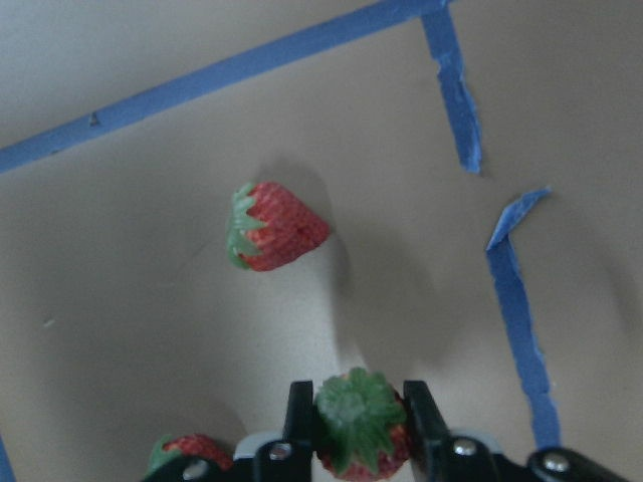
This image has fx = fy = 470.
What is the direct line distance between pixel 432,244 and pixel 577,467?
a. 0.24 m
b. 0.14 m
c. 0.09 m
c.
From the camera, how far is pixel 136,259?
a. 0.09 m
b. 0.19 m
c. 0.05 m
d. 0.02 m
b.
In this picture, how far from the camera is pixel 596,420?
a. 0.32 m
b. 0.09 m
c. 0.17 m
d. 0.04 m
c.
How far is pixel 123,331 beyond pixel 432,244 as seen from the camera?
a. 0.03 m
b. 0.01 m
a.
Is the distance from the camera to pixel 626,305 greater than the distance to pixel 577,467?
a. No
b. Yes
b.
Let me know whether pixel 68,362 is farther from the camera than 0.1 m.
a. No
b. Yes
b.
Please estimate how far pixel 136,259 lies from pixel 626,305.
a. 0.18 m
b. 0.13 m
a.
